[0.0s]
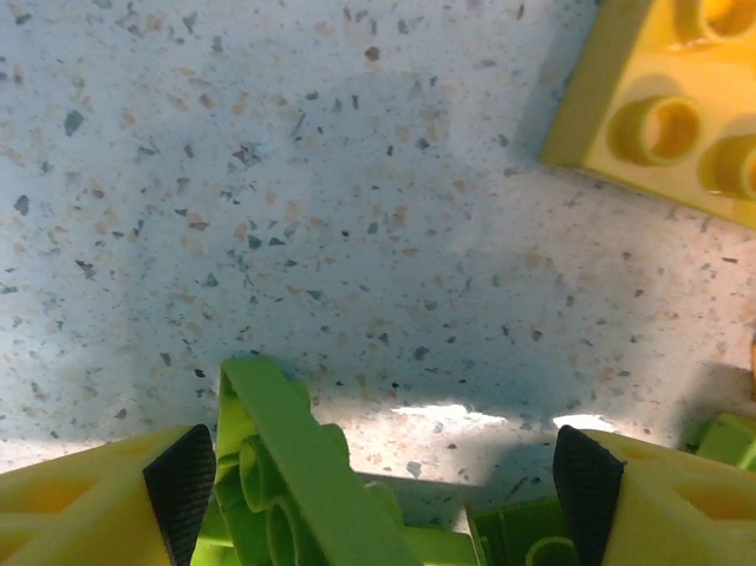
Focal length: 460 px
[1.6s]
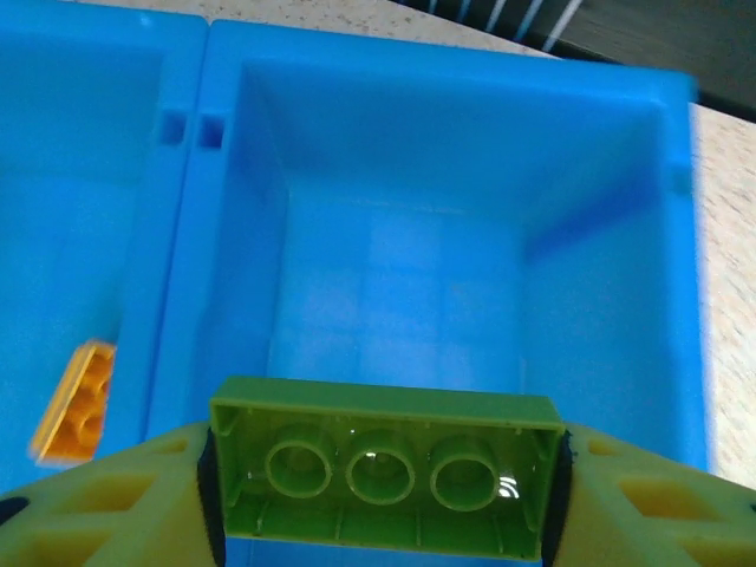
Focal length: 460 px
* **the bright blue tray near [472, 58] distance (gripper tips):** 12 centimeters.
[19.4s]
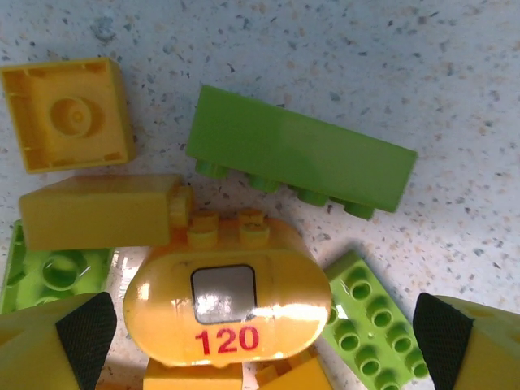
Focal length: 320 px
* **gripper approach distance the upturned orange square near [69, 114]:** 3 centimeters.
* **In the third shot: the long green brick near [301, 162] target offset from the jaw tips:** Right: 1 centimeter; up: 4 centimeters; forward: 1 centimeter.
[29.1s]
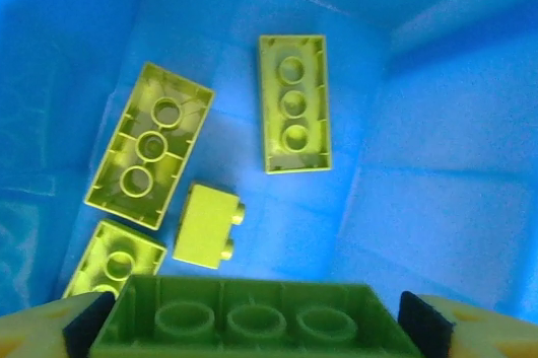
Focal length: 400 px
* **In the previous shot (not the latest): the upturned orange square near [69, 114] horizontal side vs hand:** Left.
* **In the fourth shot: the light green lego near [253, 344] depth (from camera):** 7 centimeters.
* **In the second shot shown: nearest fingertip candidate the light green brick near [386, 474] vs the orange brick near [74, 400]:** The light green brick.
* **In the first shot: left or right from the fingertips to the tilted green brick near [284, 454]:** Left.
